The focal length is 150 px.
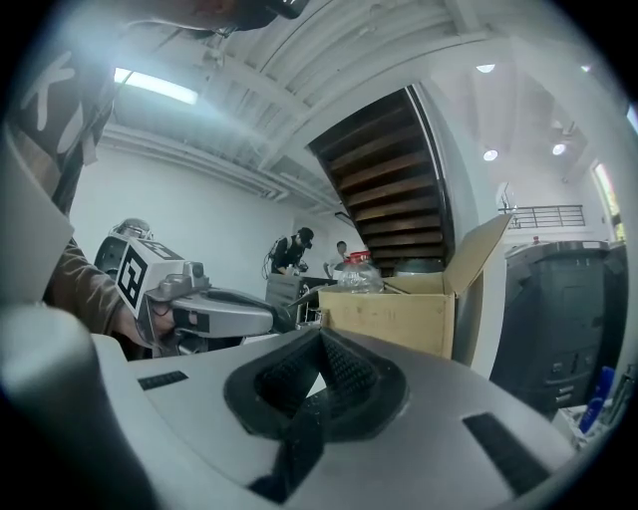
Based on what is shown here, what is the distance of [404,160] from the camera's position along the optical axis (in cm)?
141.0

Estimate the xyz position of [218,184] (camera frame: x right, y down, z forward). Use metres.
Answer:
(-1.697, -1.170, 2.125)

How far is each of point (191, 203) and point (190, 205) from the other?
0.116 feet

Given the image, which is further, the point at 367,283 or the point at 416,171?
the point at 416,171

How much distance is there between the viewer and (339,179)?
2.040m

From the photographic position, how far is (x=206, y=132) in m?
1.489

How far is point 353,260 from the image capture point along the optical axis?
0.831 metres

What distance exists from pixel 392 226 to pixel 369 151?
1101 mm

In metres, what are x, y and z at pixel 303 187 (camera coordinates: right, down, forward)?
(-0.294, -1.207, 2.591)

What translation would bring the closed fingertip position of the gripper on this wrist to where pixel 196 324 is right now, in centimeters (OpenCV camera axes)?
(-12.0, 1.9, 1.5)

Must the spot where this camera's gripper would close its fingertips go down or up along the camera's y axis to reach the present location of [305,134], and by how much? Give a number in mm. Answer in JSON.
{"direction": "up", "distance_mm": 1426}

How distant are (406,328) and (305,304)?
28.03 inches

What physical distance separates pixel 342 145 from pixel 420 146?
0.894m

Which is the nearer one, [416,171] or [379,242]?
[416,171]

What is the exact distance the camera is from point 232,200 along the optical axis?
2.304m

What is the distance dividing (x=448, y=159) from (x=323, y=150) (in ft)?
4.648

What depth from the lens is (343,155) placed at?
175.1cm

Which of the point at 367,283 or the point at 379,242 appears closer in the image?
the point at 367,283

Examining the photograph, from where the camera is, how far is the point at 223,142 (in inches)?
68.04

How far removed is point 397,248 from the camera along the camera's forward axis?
2343 mm

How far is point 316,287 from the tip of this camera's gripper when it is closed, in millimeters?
1023

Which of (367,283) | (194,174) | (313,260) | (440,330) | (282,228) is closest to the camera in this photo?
(440,330)

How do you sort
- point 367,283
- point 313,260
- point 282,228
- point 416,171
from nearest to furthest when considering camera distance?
point 367,283 → point 416,171 → point 282,228 → point 313,260

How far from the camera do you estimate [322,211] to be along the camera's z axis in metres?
3.449

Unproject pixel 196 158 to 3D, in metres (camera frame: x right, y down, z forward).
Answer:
(-1.819, -1.414, 1.636)

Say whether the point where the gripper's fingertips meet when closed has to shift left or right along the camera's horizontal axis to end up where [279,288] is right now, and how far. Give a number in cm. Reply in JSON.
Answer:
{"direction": "left", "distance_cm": 32.8}

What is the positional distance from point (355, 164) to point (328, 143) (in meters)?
0.426
